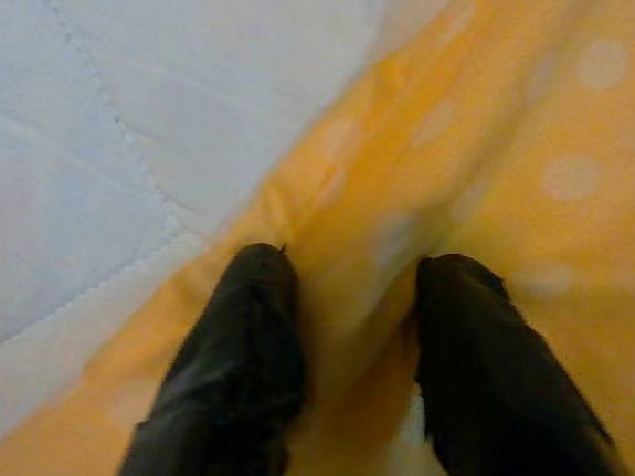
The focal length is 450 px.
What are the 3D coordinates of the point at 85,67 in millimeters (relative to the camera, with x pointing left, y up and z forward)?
(51, 38, 98)

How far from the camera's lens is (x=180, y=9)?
0.321 feet

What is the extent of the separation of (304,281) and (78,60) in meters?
0.070

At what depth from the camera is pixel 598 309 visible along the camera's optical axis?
0.089m

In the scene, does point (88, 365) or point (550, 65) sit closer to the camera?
point (550, 65)

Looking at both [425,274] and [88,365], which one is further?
[88,365]

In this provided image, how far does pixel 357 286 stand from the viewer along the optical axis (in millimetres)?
85

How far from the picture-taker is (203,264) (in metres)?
0.104

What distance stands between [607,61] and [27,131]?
0.122 meters

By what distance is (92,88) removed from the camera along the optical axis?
99 millimetres

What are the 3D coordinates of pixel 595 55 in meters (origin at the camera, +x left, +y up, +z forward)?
(-0.053, 0.035, 0.084)

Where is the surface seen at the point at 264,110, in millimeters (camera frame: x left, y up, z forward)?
(12, 29, 102)

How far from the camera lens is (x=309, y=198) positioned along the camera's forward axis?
100 millimetres

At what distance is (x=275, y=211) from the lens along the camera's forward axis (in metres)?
0.102

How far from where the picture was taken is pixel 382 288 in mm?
85

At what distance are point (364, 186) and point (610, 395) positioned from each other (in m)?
0.063

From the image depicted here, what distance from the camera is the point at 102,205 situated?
0.342 ft

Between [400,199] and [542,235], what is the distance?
3.0cm

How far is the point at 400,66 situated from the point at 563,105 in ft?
0.109
